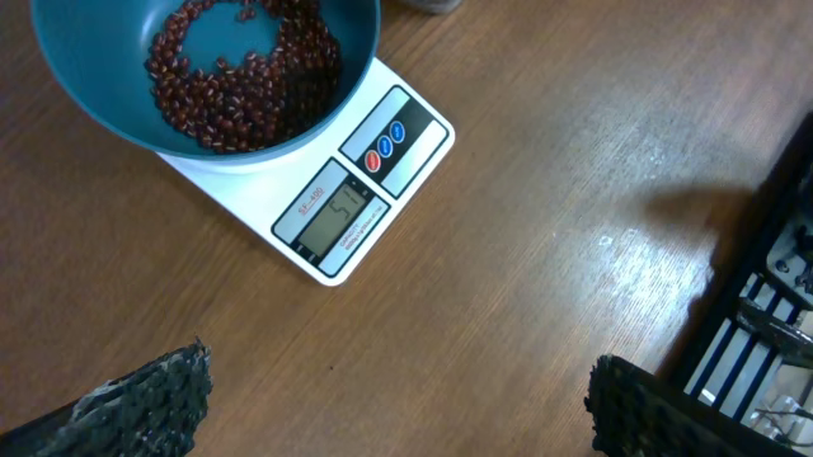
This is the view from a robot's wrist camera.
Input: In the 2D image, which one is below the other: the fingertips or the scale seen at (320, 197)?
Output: The fingertips
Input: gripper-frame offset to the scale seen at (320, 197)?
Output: Left: 6.0 cm, then down: 3.5 cm, then forward: 19.8 cm
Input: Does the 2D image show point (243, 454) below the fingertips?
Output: Yes
